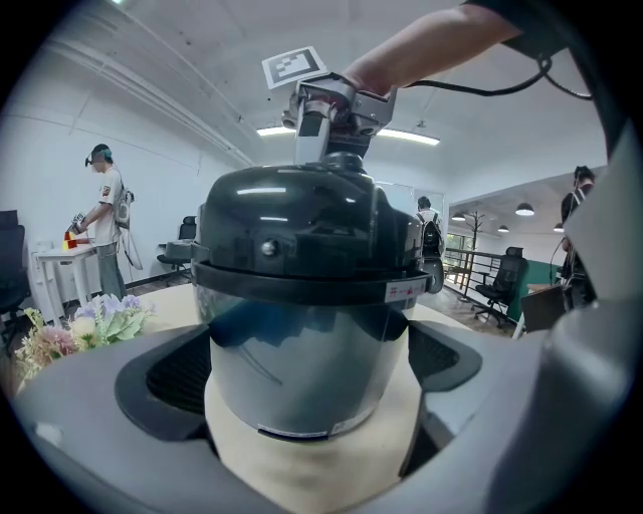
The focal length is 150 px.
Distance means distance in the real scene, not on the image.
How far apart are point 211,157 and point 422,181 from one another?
5.311 metres

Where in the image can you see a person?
(103, 226)

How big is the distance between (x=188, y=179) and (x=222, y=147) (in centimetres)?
105.3

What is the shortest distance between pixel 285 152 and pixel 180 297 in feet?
14.490

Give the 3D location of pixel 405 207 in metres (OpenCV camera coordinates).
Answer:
(2.238, -1.224, 3.484)

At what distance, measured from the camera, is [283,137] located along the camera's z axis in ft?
11.637

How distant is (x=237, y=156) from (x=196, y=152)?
1.037 m

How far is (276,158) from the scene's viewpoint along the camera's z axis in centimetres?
369.0

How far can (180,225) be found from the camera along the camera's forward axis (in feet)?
7.728

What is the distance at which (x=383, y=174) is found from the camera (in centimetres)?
344.4

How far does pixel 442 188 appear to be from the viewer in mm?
3243

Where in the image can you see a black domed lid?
[302, 216]

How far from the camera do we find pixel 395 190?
11.359 feet

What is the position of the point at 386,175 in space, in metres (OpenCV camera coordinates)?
(1.746, -2.052, 3.435)

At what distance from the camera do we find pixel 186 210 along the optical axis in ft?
8.008

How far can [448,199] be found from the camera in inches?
128.56
